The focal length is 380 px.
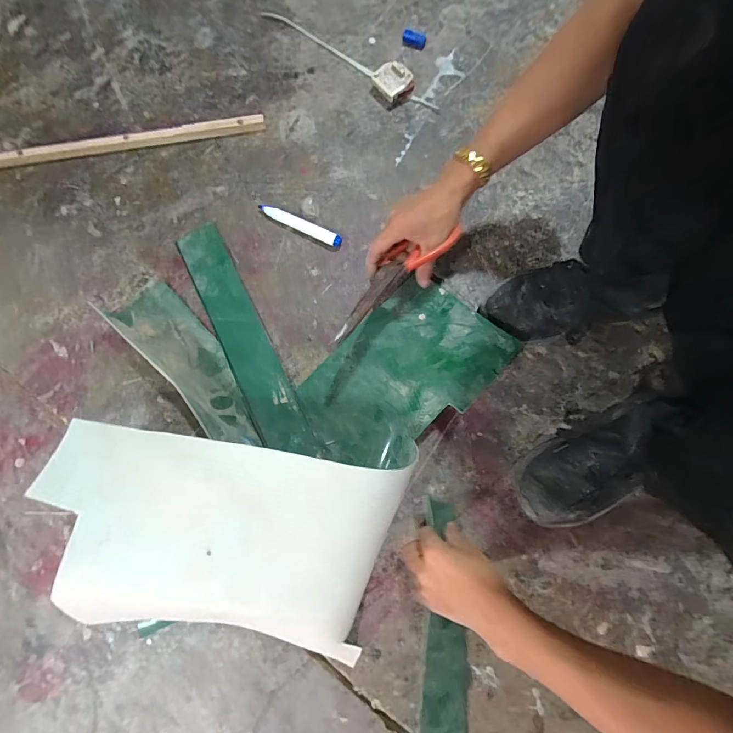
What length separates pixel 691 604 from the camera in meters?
0.47

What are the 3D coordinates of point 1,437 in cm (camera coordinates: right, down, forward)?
(-48.8, 9.5, 50.6)

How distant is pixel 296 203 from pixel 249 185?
0.08 m

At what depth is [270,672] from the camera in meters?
0.45

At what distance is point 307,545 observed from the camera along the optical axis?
0.38 meters

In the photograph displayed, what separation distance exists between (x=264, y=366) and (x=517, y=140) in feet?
1.31

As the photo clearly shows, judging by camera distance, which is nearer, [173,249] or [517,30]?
[173,249]

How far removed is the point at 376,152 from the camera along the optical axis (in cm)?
58.2

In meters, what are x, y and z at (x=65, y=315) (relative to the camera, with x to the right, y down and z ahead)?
(-0.428, -0.073, 0.536)

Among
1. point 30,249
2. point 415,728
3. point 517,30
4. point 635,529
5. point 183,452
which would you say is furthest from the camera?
point 517,30

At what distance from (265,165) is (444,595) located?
2.024ft

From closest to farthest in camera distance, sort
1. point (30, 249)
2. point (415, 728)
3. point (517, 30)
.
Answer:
1. point (415, 728)
2. point (30, 249)
3. point (517, 30)

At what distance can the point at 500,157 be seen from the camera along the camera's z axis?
0.41 metres

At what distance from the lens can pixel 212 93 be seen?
60.8cm

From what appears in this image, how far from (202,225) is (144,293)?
0.424ft

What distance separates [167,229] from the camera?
1.839 feet

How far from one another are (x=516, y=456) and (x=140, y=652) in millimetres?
526

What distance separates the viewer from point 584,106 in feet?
1.26

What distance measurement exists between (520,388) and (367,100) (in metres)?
0.50

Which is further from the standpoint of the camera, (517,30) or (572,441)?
(517,30)

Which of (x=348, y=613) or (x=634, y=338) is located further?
(x=634, y=338)

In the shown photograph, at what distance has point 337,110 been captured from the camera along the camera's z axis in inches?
23.30

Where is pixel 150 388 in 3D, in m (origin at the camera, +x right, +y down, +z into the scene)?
(-0.295, 0.030, 0.515)
